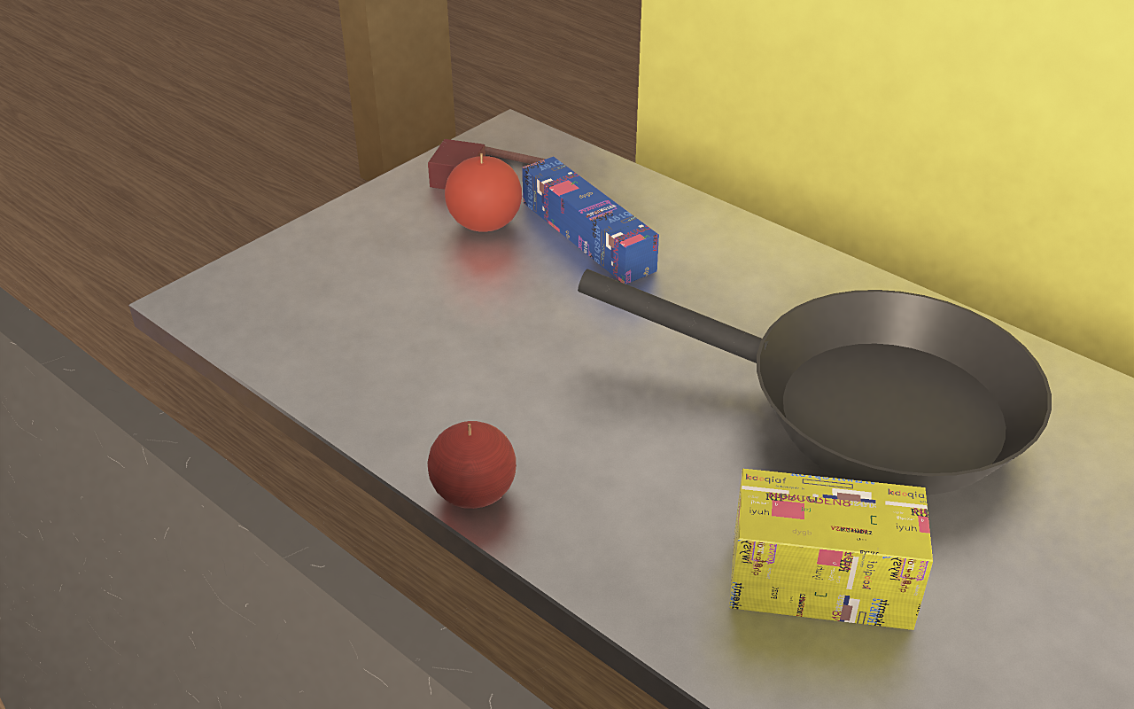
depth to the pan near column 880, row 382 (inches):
42
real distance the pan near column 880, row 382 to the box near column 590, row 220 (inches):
13
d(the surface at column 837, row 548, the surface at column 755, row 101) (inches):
34
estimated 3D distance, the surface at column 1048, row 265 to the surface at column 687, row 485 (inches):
25
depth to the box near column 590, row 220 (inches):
47
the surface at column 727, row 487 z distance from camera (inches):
38
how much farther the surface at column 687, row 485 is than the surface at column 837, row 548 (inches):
6
